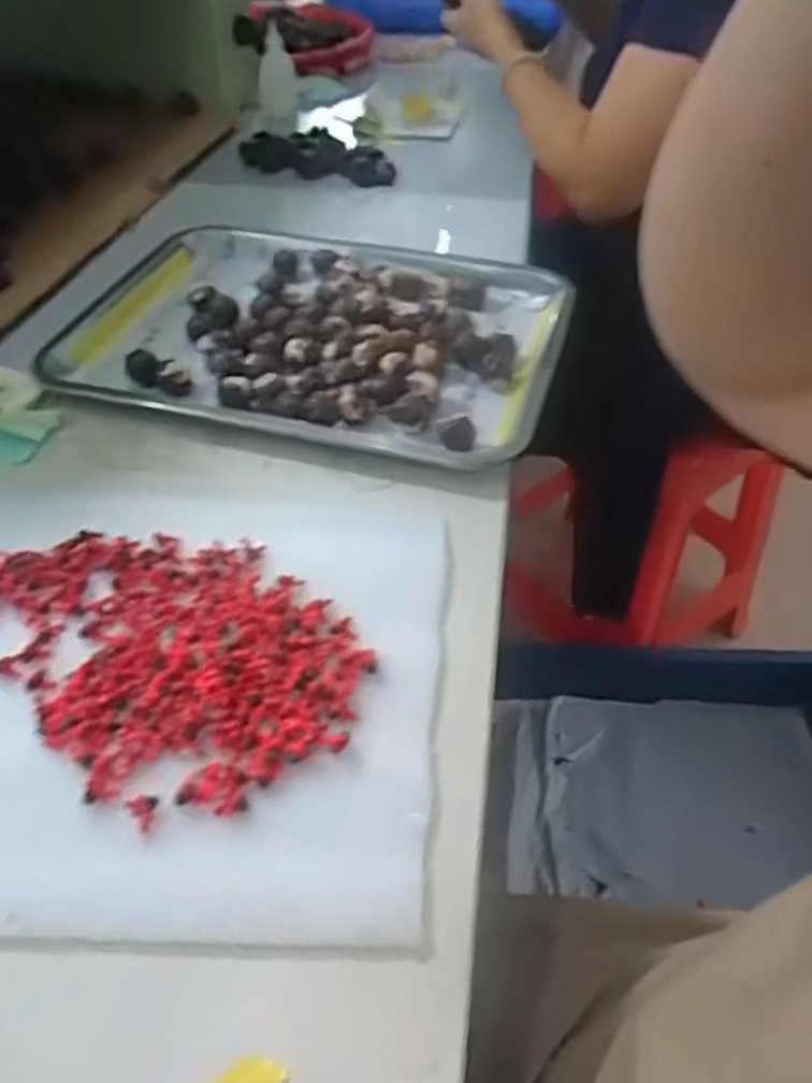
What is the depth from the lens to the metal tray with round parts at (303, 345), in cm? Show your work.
Opposite edges: (81, 311), (546, 400)
True span across the view: about 35.4 cm
Span in the image = sqrt((546 - 81)^2 + (400 - 311)^2) = 473 px
Focal length: about 830 px
Depth = focal length * true span / span in the image = 830 * 35.4 / 473 = 62.1 cm
